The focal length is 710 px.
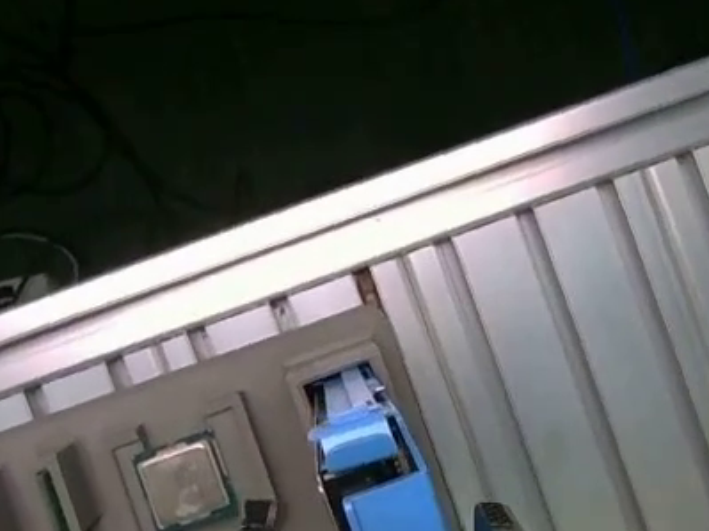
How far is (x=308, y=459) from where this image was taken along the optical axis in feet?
1.027

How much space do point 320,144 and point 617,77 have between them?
512 mm

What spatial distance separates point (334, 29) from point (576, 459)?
975mm

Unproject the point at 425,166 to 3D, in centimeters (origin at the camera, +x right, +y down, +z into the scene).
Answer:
(3.2, -4.6, 32.4)

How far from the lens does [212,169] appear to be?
114.8 centimetres

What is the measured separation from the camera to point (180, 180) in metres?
1.146

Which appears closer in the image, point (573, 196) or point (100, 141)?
point (573, 196)

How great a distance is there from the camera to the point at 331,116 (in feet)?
3.803

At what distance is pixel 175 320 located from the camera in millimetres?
320

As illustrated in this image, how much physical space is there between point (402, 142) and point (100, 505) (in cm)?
93.0

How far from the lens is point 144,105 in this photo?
1147 mm

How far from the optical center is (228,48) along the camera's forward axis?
1154 millimetres

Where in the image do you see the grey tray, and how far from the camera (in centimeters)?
(254,416), 31.2 centimeters

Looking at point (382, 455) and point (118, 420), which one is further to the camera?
point (118, 420)

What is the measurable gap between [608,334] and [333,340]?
0.419 ft

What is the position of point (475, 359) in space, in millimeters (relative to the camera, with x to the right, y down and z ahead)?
(55, 43, 325)

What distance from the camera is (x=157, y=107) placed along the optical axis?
3.765ft

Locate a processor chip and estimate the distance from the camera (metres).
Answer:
(183, 483), 0.299 metres

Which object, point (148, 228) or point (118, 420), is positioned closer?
point (118, 420)
